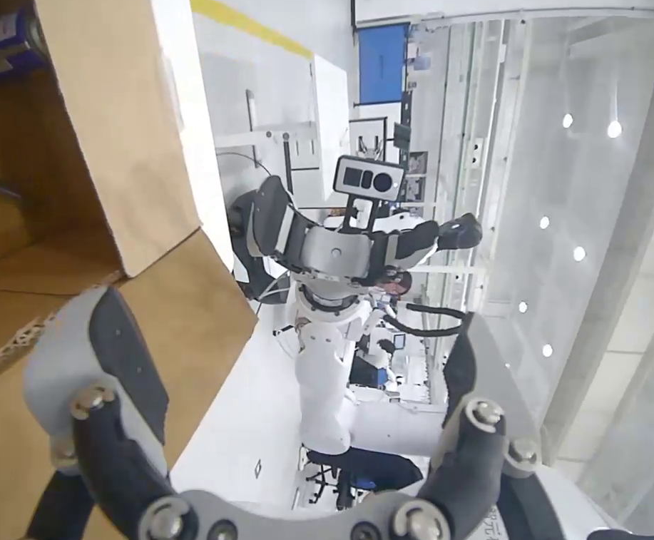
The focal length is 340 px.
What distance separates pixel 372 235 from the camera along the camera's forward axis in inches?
11.38

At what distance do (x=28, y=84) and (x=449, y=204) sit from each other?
23.855 feet

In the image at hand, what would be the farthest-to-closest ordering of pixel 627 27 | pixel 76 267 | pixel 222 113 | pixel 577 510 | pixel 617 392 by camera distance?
pixel 617 392 > pixel 627 27 > pixel 222 113 > pixel 577 510 > pixel 76 267

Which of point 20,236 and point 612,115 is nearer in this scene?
point 20,236

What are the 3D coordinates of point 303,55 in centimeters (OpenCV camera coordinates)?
(-23.5, -209.7, 343.3)

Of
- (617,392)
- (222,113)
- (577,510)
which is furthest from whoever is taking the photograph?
(617,392)

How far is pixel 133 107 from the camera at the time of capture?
0.245 metres

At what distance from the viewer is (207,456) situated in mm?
1992

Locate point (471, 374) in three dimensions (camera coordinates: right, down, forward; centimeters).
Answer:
(4.2, 3.1, 10.1)

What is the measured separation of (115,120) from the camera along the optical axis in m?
0.227

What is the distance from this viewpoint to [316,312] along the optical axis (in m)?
0.373

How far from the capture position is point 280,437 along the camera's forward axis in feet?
10.485

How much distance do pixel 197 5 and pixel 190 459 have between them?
2.453 m

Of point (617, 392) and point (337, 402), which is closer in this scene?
point (337, 402)

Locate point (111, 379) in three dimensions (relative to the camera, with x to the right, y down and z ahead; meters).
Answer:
(-0.053, 0.027, 0.076)

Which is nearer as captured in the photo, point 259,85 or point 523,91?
point 259,85

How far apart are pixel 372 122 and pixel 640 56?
368.9 cm

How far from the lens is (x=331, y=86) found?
172.1 centimetres

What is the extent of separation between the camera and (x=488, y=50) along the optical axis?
5903 millimetres

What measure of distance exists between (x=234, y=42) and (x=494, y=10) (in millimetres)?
4195

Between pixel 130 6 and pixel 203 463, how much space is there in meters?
2.288

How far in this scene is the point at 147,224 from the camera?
257 millimetres

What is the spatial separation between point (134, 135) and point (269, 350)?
281.8 cm
